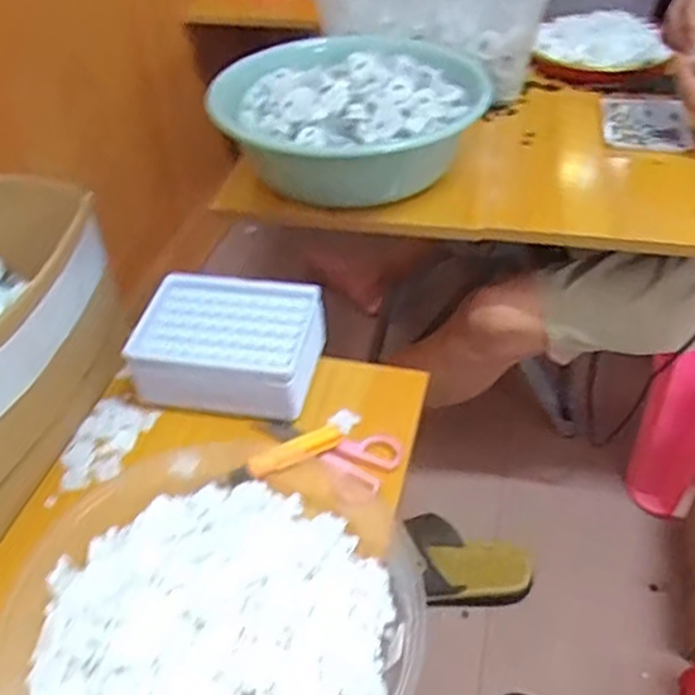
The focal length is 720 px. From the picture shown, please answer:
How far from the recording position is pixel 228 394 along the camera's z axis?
0.541m

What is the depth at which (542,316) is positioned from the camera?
830 millimetres

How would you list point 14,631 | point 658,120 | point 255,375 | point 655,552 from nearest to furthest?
1. point 14,631
2. point 255,375
3. point 658,120
4. point 655,552

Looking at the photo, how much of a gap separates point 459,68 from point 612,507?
0.658 m

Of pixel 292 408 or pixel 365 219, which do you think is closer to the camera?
pixel 292 408

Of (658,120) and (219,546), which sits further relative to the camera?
(658,120)

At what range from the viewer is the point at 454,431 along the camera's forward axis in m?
1.188

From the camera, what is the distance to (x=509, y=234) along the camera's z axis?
74.8cm

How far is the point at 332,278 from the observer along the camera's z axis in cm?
136.0

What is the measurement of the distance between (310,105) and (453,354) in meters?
0.341

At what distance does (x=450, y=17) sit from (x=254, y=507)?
2.146 ft

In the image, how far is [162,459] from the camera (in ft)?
1.716

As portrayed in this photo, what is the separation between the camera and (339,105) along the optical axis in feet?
2.424

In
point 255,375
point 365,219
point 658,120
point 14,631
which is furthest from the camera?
point 658,120

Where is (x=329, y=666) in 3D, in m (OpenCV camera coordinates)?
(-0.010, 0.177, 0.400)

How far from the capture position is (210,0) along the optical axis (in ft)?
4.259

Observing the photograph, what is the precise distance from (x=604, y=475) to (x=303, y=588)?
2.614ft

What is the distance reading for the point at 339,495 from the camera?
49.6 cm

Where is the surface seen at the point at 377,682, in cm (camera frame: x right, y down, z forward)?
(1.6, 18.4, 39.5)

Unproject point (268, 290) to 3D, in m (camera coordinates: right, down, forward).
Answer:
(-0.064, -0.047, 0.584)

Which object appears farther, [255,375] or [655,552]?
[655,552]

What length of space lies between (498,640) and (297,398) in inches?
22.16

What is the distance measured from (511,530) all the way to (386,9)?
0.713 meters
